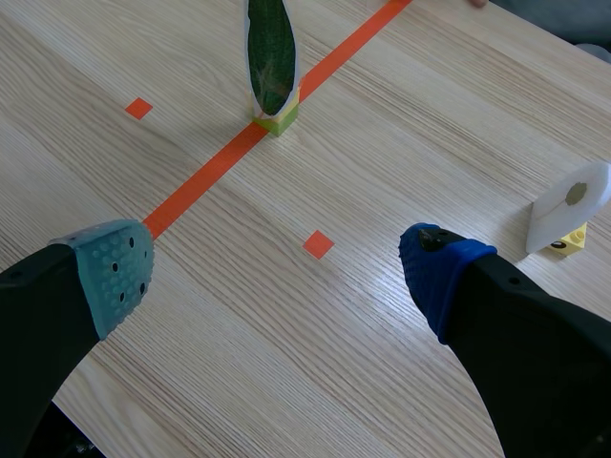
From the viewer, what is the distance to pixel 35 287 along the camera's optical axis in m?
0.077

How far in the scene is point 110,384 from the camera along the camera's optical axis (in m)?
0.265

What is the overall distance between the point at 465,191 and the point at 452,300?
0.283 m

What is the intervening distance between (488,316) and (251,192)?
271 millimetres

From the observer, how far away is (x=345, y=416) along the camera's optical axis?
10.63 inches

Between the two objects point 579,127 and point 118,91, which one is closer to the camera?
point 118,91

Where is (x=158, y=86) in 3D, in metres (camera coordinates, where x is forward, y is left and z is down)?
(0.372, 0.154, -0.142)

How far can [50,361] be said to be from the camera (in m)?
0.083

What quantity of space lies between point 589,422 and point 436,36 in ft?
1.525

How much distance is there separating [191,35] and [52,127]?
0.170 meters

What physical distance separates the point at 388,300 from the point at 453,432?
10.7 cm

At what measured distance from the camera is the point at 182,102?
0.367 meters

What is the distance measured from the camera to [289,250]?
0.316 meters

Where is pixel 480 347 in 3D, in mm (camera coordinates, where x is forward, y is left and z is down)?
(89, -41, 29)

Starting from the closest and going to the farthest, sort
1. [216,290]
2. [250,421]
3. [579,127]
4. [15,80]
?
[250,421] → [216,290] → [15,80] → [579,127]

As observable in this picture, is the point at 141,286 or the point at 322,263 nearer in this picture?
the point at 141,286

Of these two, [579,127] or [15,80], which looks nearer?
[15,80]

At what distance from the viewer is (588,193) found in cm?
26.7

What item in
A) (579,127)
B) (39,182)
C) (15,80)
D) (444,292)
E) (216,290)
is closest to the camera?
(444,292)

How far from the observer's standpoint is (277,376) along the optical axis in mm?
277

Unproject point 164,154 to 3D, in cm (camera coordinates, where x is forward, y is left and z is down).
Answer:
(34.2, 13.5, -6.7)

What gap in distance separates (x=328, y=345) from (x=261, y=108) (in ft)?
0.695

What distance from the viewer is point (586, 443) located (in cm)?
6.2
